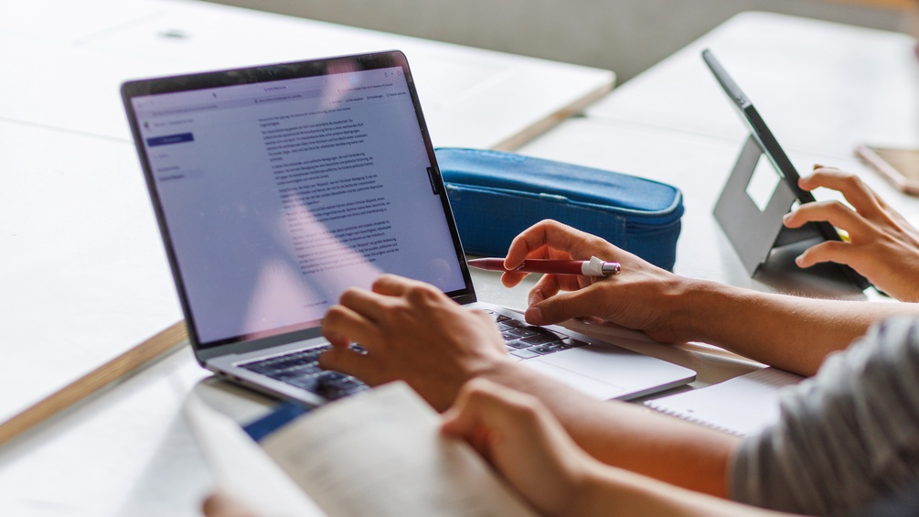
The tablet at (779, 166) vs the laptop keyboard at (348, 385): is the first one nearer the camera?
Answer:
nope
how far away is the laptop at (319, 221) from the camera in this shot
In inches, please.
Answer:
34.2
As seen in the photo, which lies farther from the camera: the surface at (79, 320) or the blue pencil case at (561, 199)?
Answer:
blue pencil case at (561, 199)
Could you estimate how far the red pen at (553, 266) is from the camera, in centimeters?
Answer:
93.7
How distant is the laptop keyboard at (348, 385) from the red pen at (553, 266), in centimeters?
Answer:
19.5
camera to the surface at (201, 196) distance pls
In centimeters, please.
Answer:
83.6
